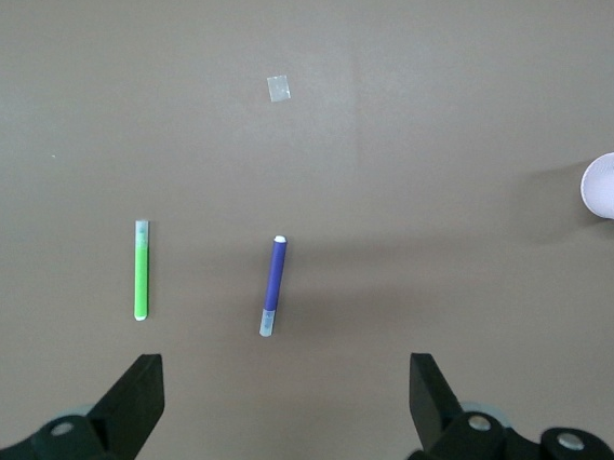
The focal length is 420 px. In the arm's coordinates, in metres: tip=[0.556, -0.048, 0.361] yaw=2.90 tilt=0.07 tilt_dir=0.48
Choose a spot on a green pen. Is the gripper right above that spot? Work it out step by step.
Green pen: pixel (141, 225)
Spot straight below the gripper: (320, 216)
Gap right in the image: about -0.229 m
Gap up in the image: about -0.009 m
Image right, in the arm's axes = (cos(yaw), sin(yaw)) = (cos(2.90), sin(2.90)) = (-0.971, 0.239)
Image up, in the arm's axes = (-sin(yaw), cos(yaw)) = (-0.239, -0.971)
Move = gap right * image right + gap up * image up = -0.229 * (-0.971, 0.239) + (-0.009) * (-0.239, -0.971) = (0.225, -0.046) m
Target = tip + move = (0.556, -0.048) + (0.225, -0.046) = (0.781, -0.094) m
Distance to move = sqrt(0.225^2 + (-0.046)^2) = 0.230 m
Lined up (within 0.02 m)? 0.230 >= 0.02, so no
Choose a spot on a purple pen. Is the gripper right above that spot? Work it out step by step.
Purple pen: pixel (280, 241)
Spot straight below the gripper: (320, 216)
Gap right in the image: about -0.050 m
Gap up in the image: about -0.031 m
Image right, in the arm's axes = (cos(yaw), sin(yaw)) = (cos(2.90), sin(2.90)) = (-0.971, 0.239)
Image up, in the arm's axes = (-sin(yaw), cos(yaw)) = (-0.239, -0.971)
Move = gap right * image right + gap up * image up = -0.050 * (-0.971, 0.239) + (-0.031) * (-0.239, -0.971) = (0.056, 0.018) m
Target = tip + move = (0.556, -0.048) + (0.056, 0.018) = (0.612, -0.030) m
Distance to move = sqrt(0.056^2 + 0.018^2) = 0.059 m
Lined up (within 0.02 m)? 0.059 >= 0.02, so no
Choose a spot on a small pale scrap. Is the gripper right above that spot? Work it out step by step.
Small pale scrap: pixel (278, 84)
Spot straight below the gripper: (320, 216)
Gap right in the image: about -0.049 m
Gap up in the image: about 0.162 m
Image right, in the arm's axes = (cos(yaw), sin(yaw)) = (cos(2.90), sin(2.90)) = (-0.971, 0.239)
Image up, in the arm's axes = (-sin(yaw), cos(yaw)) = (-0.239, -0.971)
Move = gap right * image right + gap up * image up = -0.049 * (-0.971, 0.239) + 0.162 * (-0.239, -0.971) = (0.009, -0.169) m
Target = tip + move = (0.556, -0.048) + (0.009, -0.169) = (0.565, -0.217) m
Distance to move = sqrt(0.009^2 + (-0.169)^2) = 0.169 m
Lined up (within 0.02 m)? 0.169 >= 0.02, so no
